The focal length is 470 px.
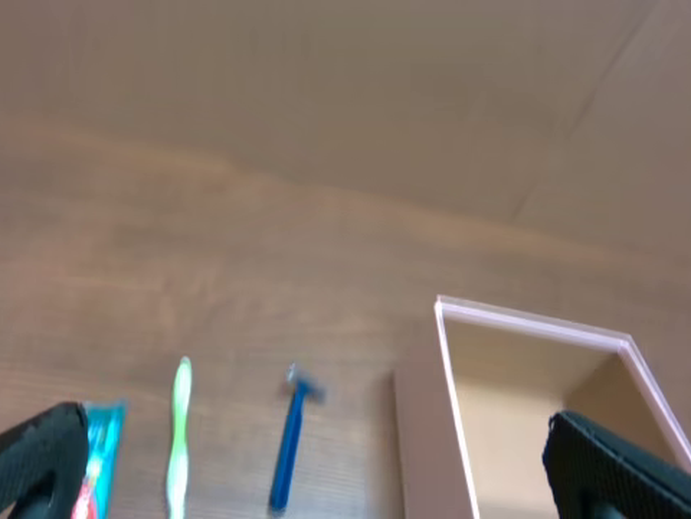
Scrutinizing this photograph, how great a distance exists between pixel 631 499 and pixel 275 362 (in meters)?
0.38

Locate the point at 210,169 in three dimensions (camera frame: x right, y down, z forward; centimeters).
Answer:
(-18.4, -12.3, 63.0)

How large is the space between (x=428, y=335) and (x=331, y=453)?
126 millimetres

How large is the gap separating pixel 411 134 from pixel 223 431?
44.4 cm

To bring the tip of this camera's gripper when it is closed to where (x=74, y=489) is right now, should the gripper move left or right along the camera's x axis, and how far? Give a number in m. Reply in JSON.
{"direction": "left", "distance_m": 0.047}

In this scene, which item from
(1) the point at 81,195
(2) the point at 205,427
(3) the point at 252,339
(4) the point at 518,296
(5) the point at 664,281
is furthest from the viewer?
(5) the point at 664,281

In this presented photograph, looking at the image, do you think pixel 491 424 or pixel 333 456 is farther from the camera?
pixel 491 424

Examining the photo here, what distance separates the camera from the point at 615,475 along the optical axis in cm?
7.6

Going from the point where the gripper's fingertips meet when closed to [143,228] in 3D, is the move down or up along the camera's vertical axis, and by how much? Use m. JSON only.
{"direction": "up", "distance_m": 0.069}

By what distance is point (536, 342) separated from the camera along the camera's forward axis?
1.416 ft

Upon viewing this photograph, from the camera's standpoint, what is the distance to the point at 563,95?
60.5 cm

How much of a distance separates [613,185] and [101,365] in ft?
2.30

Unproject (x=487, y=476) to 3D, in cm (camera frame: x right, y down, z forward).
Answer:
(12.2, 18.7, 40.8)

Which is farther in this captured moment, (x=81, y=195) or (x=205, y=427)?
(x=81, y=195)

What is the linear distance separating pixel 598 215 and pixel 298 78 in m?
0.50

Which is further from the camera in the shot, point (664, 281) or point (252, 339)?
point (664, 281)

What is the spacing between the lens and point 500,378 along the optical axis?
47.0 cm

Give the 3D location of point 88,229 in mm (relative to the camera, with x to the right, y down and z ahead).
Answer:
(-277, -32, 487)

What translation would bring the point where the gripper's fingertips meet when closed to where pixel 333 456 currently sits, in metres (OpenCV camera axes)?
(-0.004, 0.127, 0.286)

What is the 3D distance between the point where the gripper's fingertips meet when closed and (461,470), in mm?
234

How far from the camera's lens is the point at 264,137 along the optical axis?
2.063ft

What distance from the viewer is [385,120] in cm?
61.9

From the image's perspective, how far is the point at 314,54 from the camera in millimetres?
558

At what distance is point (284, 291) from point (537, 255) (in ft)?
1.30

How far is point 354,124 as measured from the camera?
2.036ft

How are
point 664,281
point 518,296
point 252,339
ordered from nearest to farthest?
point 252,339
point 518,296
point 664,281

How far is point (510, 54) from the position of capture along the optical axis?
56.8cm
